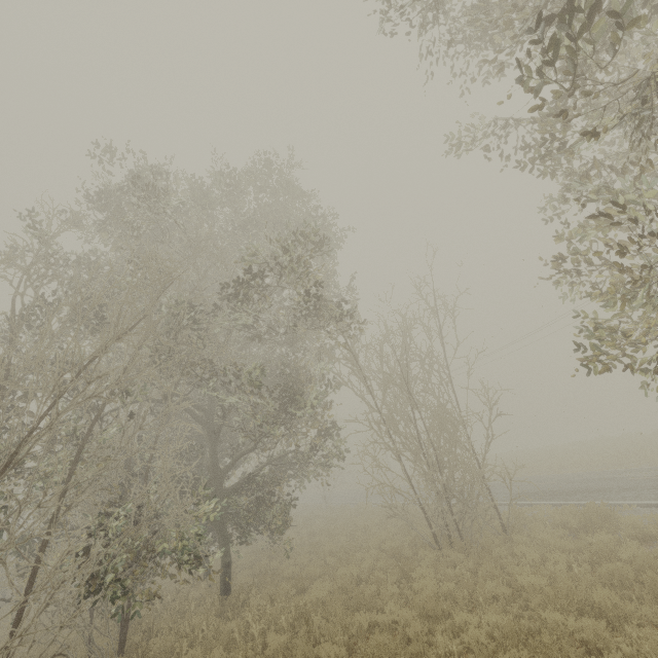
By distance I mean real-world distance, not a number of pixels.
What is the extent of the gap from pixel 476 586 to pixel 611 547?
3.39 meters

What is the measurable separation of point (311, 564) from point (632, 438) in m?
31.4

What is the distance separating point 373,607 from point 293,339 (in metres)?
9.15

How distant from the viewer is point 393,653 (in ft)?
20.0

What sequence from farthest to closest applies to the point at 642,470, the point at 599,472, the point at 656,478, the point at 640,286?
the point at 599,472 → the point at 642,470 → the point at 656,478 → the point at 640,286

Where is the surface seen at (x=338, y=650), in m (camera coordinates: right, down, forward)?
(0.19, 6.41, 6.56)

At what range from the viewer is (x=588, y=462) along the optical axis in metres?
22.5

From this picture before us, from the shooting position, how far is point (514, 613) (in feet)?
22.8

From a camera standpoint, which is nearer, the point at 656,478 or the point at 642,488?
the point at 642,488

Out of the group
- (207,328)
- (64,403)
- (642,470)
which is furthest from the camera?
(642,470)

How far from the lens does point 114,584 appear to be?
23.3 feet

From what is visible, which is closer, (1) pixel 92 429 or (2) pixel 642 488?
(1) pixel 92 429

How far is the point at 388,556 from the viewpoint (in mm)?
11797

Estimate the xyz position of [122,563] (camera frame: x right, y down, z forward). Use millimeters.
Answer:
(-4521, 5152, 7215)

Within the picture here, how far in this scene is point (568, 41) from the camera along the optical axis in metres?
4.04

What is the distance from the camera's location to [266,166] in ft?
46.0

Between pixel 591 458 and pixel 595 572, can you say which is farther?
pixel 591 458

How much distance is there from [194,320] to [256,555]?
14.2 m

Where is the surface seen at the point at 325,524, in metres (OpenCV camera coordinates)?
(-0.24, 13.14, 22.08)

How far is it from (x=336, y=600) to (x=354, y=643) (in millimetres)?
1104

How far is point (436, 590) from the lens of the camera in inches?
318

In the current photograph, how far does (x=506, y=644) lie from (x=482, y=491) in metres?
5.70
